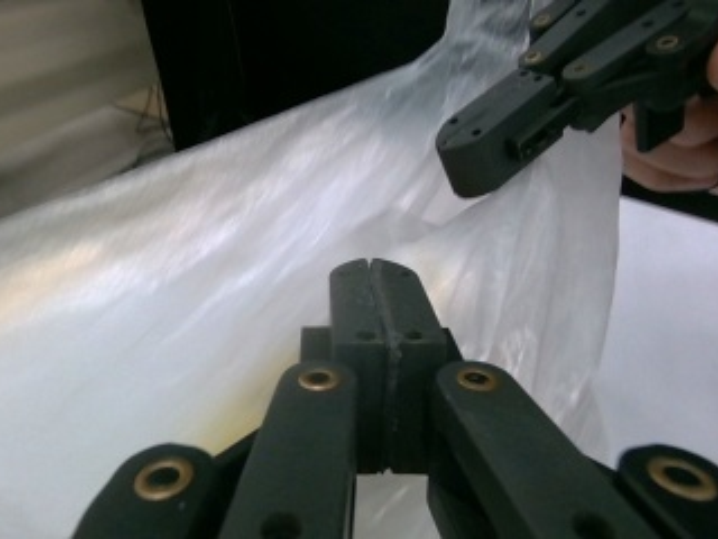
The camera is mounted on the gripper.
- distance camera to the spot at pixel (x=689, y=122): 19.2 cm
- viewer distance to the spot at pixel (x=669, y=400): 31.4 cm
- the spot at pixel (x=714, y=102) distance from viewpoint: 19.0 cm
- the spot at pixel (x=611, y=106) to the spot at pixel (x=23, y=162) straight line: 199.6 cm
